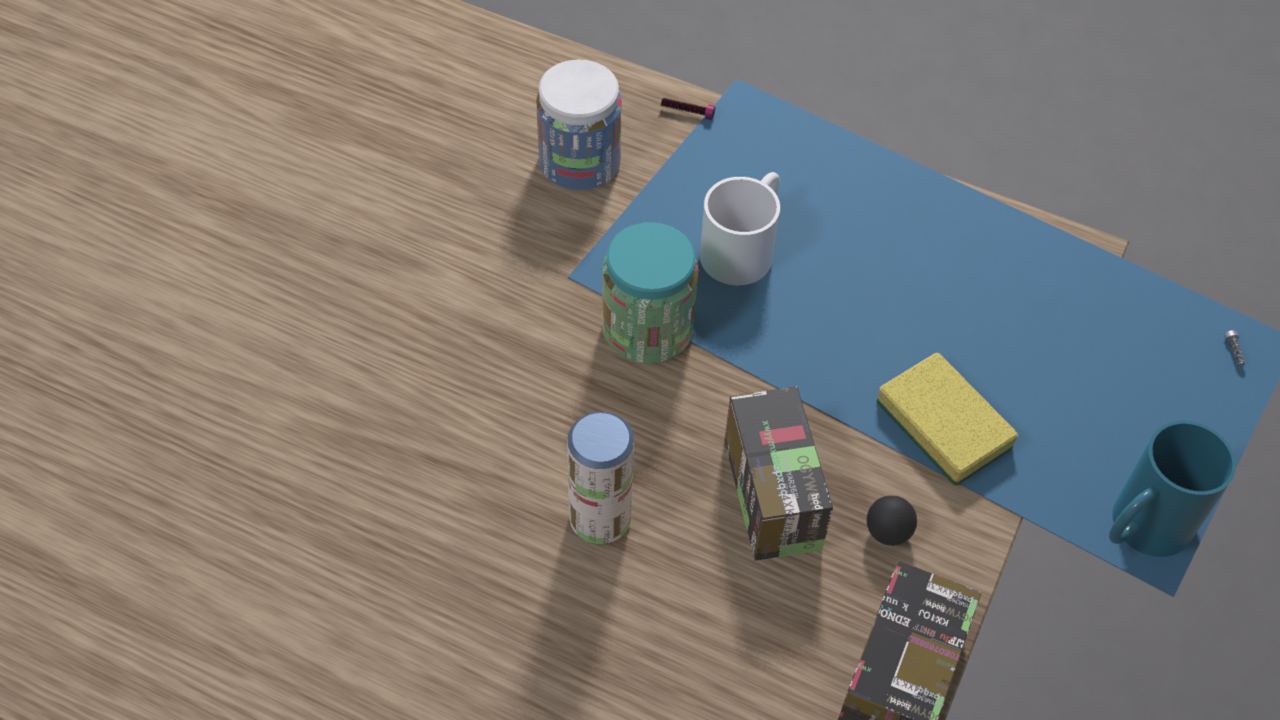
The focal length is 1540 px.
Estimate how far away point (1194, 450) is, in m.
1.291
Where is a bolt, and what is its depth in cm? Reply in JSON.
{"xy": [690, 107], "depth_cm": 159.0}
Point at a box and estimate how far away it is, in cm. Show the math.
Location: (777, 473)
Opposite edges: (757, 392), (798, 553)
Apparent size = √((798 - 757)² + (553 - 392)²) = 166 px
Actual size ≈ 14.0 cm
Distance from the camera = focal length · actual size / apparent size = 1540 · 14.0 / 166 = 129.9 cm
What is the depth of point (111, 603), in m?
1.271
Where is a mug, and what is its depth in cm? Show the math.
Location: (1165, 505)
Opposite edges: (1139, 551), (1209, 427)
Apparent size = √((1209 - 1139)² + (551 - 427)²) = 142 px
Actual size ≈ 12.3 cm
Distance from the camera = focal length · actual size / apparent size = 1540 · 12.3 / 142 = 133.4 cm
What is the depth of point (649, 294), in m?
1.332
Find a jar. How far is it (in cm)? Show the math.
Location: (579, 124)
Opposite edges: (579, 60), (579, 189)
Apparent size = 189 - 60 = 129 px
Actual size ≈ 12.6 cm
Distance from the camera = focal length · actual size / apparent size = 1540 · 12.6 / 129 = 150.4 cm
